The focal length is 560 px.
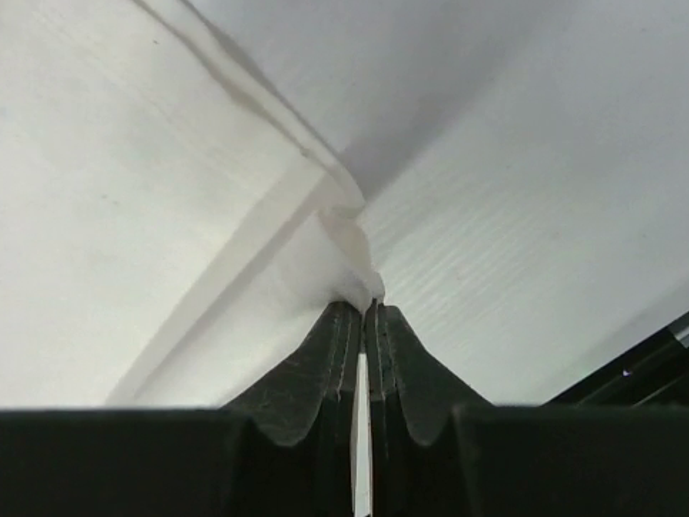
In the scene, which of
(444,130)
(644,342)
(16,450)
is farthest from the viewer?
(644,342)

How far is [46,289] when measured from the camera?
18.5cm

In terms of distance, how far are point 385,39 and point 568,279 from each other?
0.109 m

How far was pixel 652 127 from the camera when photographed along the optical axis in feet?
0.536

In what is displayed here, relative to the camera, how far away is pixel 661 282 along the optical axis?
7.95 inches

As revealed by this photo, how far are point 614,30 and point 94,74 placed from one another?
0.449 feet

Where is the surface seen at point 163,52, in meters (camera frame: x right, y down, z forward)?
(-0.046, -0.052, 0.141)

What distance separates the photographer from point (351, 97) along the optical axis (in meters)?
0.152

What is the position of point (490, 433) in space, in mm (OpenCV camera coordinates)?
(8, 10, 32)

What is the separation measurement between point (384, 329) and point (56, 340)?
13.6cm

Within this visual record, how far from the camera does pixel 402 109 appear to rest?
155 millimetres

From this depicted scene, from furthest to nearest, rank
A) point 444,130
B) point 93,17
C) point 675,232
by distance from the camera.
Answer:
1. point 675,232
2. point 444,130
3. point 93,17

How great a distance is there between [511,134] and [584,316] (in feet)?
0.284

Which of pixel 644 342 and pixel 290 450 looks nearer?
pixel 290 450

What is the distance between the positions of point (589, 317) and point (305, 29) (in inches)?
5.86

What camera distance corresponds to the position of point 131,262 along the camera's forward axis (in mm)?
180

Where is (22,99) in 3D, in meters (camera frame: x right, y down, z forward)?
(-0.084, -0.041, 0.146)

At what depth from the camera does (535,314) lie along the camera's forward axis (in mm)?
208

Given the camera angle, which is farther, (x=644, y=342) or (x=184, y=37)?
(x=644, y=342)

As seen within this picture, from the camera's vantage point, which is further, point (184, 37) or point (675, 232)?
point (675, 232)

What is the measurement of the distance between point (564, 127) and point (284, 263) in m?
0.096

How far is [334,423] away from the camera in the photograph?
0.078 metres

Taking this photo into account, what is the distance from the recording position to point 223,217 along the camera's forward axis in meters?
0.172
